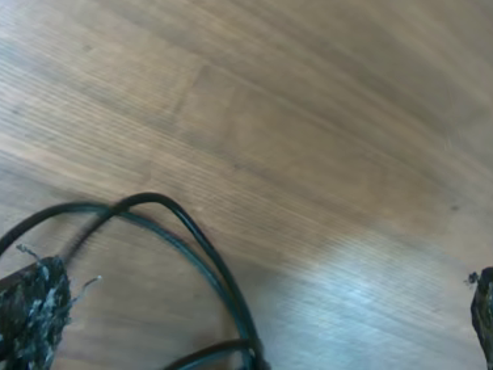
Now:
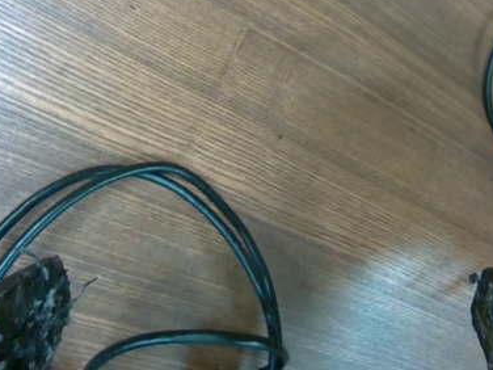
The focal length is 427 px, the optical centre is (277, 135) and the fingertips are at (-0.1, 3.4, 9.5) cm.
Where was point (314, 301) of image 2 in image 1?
[274, 327]
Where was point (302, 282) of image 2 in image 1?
[262, 309]
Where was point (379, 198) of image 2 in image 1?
[336, 223]
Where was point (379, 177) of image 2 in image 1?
[335, 203]
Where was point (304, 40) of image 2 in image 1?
[258, 74]
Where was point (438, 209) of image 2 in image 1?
[393, 231]
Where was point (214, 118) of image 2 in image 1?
[171, 152]
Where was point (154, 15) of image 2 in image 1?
[110, 54]
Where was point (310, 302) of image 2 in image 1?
[270, 328]
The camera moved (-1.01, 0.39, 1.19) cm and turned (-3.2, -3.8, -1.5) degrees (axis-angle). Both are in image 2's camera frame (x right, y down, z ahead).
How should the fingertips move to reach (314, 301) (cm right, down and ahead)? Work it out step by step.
In image 1: (274, 327)
Lens distortion: small
Without the rotation = (274, 327) rotated by (3.2, 3.8, 1.5) degrees = (297, 299)
Parallax in x = 297 - 314 = -17 px
Pixels from centre = 297 - 277 = 20 px
Depth = (focal length * move right - pixels from centre * move ahead) / parallax = (427 * (-1.01) - 20 * 1.19) / (-17) = (-431.27 - 23.8) / (-17) = -455.07 / (-17) = 26.8 cm
Right of the camera = (x - centre x) * depth / focal length = (314 - 277) * 26.8 / 427 = 2.3 cm
Down from the camera = (y - centre y) * depth / focal length = (301 - 135) * 26.8 / 427 = 10.4 cm
Offset = (right, down, depth) - fingertips = (2.3, 10.4, 26.8) - (-0.1, 3.4, 9.5) = (2.4, 7.0, 17.3) cm
Would closing now pinch that exact spot? no
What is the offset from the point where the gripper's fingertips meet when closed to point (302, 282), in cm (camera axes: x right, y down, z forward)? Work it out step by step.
In image 1: (262, 309)
Lens distortion: small
Without the rotation = (262, 309) rotated by (3.2, 3.8, 1.5) degrees = (286, 282)
Parallax in x = 286 - 302 = -16 px
Pixels from centre = 286 - 277 = 9 px
Depth = (focal length * move right - pixels from centre * move ahead) / parallax = (427 * (-1.01) - 9 * 1.19) / (-16) = (-431.27 - 10.71) / (-16) = -441.98 / (-16) = 27.6 cm
Right of the camera = (x - centre x) * depth / focal length = (302 - 277) * 27.6 / 427 = 1.6 cm
Down from the camera = (y - centre y) * depth / focal length = (282 - 135) * 27.6 / 427 = 9.5 cm
Offset = (right, down, depth) - fingertips = (1.6, 9.5, 27.6) - (-0.1, 3.4, 9.5) = (1.7, 6.1, 18.1) cm
Would closing now pinch that exact spot? no
